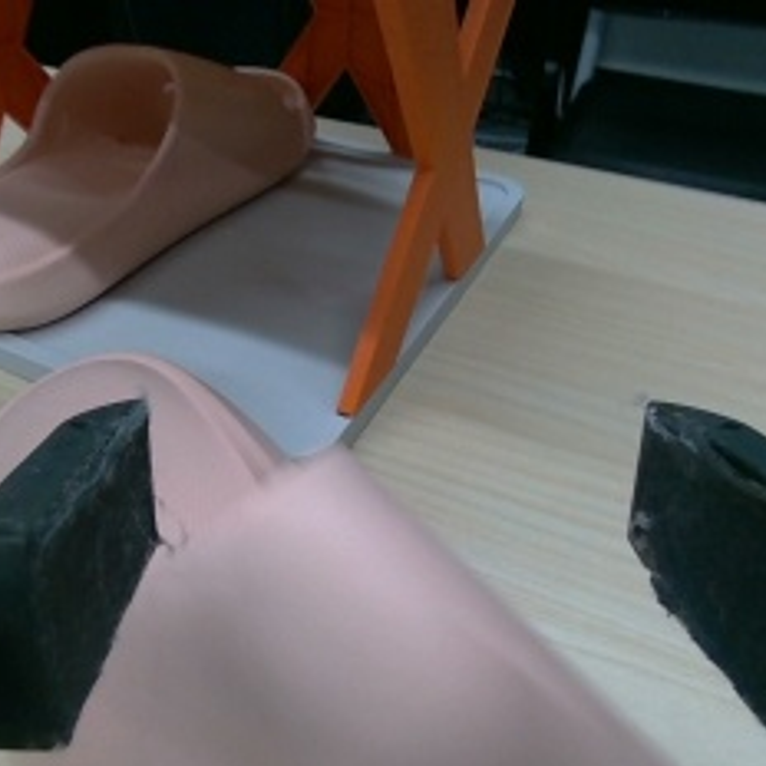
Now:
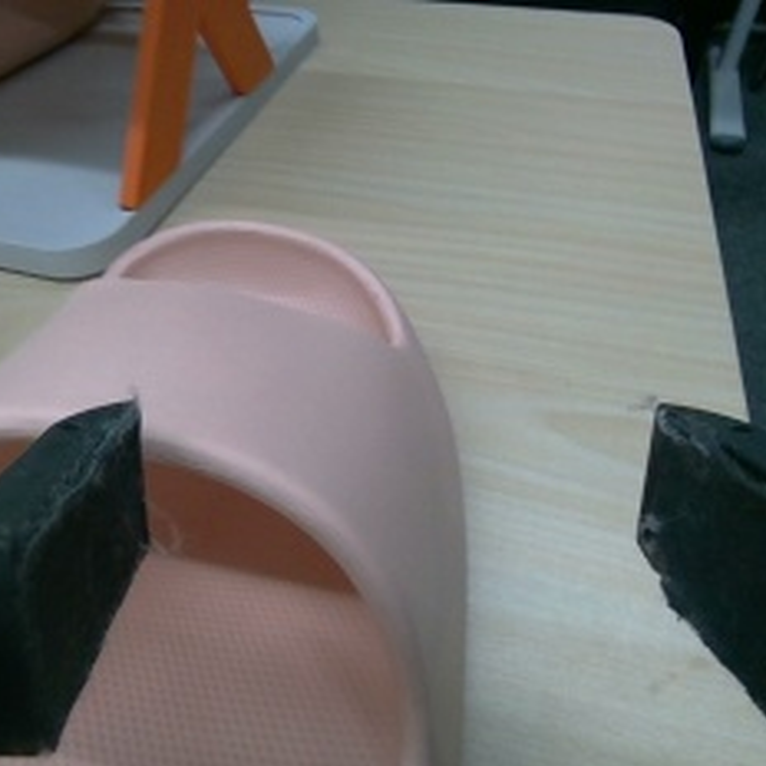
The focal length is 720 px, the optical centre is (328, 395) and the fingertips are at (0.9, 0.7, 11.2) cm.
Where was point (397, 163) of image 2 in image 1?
[615, 382]
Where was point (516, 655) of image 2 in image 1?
out of view
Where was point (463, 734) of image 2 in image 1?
out of view
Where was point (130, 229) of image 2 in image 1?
[343, 438]
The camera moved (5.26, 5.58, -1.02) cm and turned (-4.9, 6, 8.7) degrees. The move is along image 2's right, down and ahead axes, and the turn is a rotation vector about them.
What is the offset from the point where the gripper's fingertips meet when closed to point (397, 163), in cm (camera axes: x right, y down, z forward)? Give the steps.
In image 1: (615, 382)
Lens distortion: small
Corrected for the turn = (615, 382) rotated by (4.9, -6, -8.7) degrees = (523, 285)
Shift in x = 523 - 397 = 126 px
Pixels from centre = 523 - 328 = 195 px
Depth = (focal length * move right - pixels from centre * move ahead) / shift = (720 * 5.26 - 195 * (-1.02)) / 126 = (3787.2 - (-198.9)) / 126 = 3986.1 / 126 = 31.6 cm
Right of the camera = (x - centre x) * depth / focal length = (397 - 328) * 31.6 / 720 = 3.0 cm
Down from the camera = (y - centre y) * depth / focal length = (163 - 395) * 31.6 / 720 = -10.2 cm
From the fingertips = (right, down, depth) - fingertips = (3.0, -10.2, 31.6) - (0.9, 0.7, 11.2) = (2.1, -10.9, 20.4) cm
Between the fingers? no
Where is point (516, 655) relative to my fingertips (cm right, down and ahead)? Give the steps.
In image 1: out of view, so can't triangulate
Depth by eye ≈ 16.2 cm
Right of the camera = (x - centre x) * depth / focal length = (516 - 328) * 16.2 / 720 = 4.2 cm
Down from the camera = (y - centre y) * depth / focal length = (655 - 395) * 16.2 / 720 = 5.8 cm
From the fingertips = (right, down, depth) - fingertips = (4.2, 5.8, 16.2) - (0.9, 0.7, 11.2) = (3.3, 5.1, 5.0) cm
Between the fingers? no
